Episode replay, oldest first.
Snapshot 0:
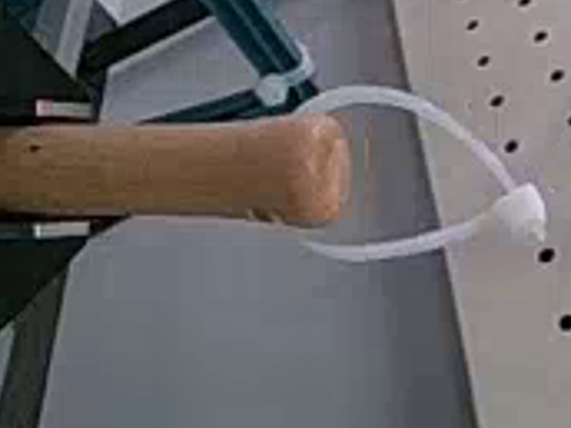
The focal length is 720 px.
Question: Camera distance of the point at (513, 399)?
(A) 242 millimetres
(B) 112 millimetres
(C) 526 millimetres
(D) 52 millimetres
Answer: A

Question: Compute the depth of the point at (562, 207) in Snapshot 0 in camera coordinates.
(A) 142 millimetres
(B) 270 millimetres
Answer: B

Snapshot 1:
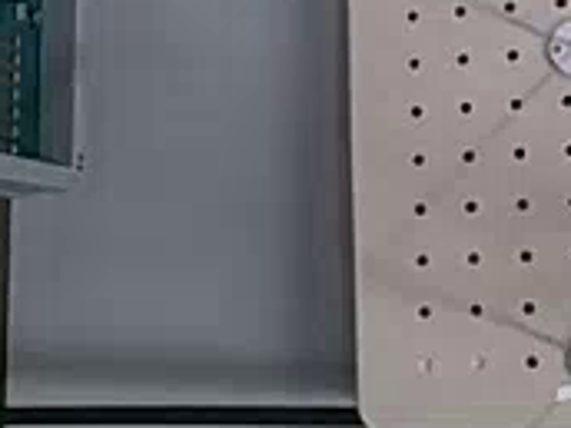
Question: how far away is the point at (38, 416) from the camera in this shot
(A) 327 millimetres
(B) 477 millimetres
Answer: B

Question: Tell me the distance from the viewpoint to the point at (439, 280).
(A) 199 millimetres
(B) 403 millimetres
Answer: B

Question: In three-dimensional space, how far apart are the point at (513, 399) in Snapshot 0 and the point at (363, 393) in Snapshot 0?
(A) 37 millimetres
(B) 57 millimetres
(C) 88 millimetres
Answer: C

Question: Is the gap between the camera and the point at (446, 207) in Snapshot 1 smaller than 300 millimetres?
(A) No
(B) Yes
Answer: A

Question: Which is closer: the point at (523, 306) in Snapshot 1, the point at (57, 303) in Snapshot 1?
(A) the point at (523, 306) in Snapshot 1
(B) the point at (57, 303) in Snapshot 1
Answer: A

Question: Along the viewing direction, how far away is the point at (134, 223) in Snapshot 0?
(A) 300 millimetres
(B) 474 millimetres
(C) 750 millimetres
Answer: B

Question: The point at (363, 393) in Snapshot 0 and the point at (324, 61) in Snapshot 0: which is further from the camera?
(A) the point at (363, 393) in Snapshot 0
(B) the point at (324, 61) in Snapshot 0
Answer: B

